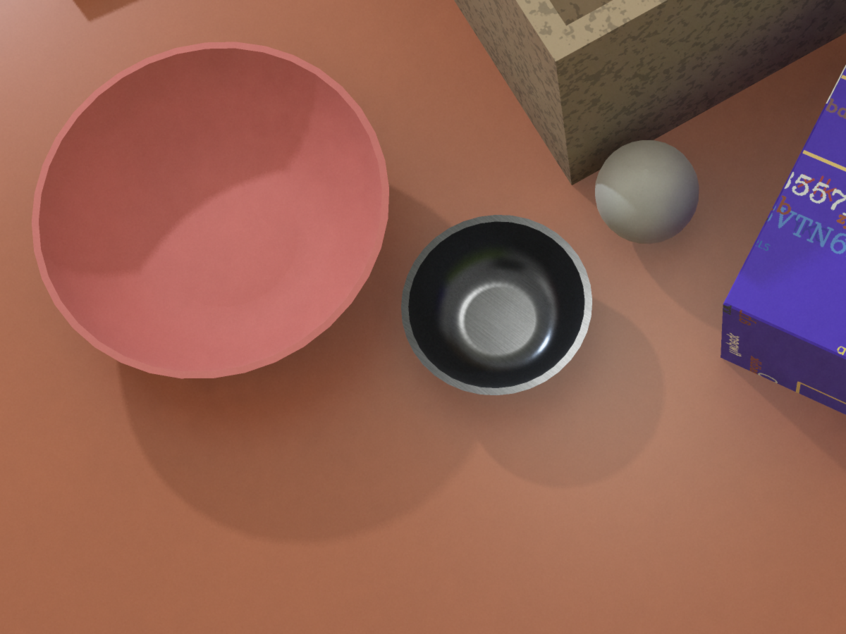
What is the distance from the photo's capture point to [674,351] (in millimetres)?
893

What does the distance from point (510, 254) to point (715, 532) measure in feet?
0.471

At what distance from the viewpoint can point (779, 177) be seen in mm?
913

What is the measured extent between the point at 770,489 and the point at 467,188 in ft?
0.598

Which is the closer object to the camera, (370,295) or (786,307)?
(786,307)

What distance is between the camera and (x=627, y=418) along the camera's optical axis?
886mm

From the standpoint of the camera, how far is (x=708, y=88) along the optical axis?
90.7 centimetres

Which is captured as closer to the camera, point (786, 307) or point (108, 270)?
point (786, 307)

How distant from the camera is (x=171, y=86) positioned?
927mm

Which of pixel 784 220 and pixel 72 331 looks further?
pixel 72 331

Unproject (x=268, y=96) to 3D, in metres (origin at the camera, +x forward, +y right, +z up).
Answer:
(0.928, -0.066, 0.094)

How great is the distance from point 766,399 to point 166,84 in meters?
0.286

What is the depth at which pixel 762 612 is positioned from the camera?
854 millimetres

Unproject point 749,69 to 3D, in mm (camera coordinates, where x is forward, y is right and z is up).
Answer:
(912, 137, 104)

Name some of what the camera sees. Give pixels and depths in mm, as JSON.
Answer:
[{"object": "ball", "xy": [646, 191], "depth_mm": 873}]

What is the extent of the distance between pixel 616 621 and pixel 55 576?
231 millimetres

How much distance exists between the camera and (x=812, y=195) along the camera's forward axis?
2.747 ft

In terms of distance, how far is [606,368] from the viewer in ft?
2.933
